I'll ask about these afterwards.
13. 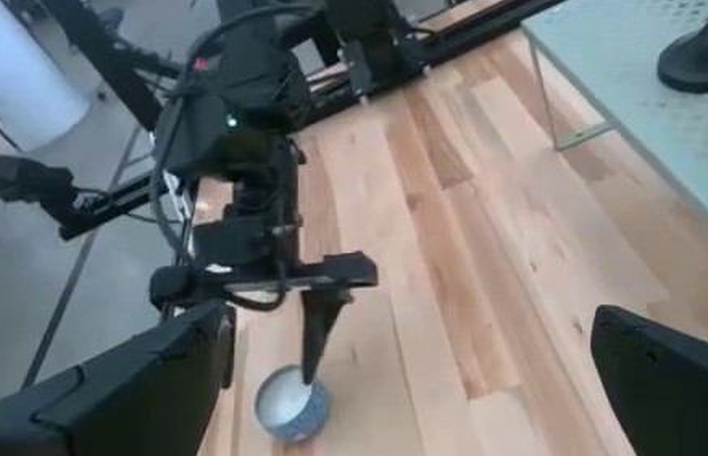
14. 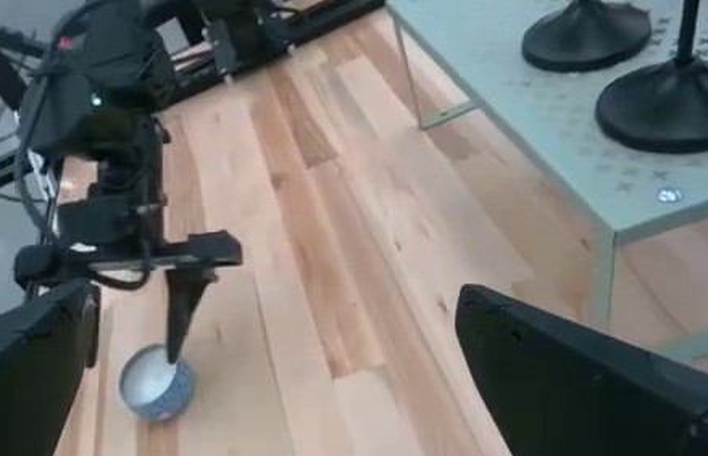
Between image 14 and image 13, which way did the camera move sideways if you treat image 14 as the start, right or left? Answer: left
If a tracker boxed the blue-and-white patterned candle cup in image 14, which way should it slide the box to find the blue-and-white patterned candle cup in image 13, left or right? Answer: right
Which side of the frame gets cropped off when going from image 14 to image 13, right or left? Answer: right
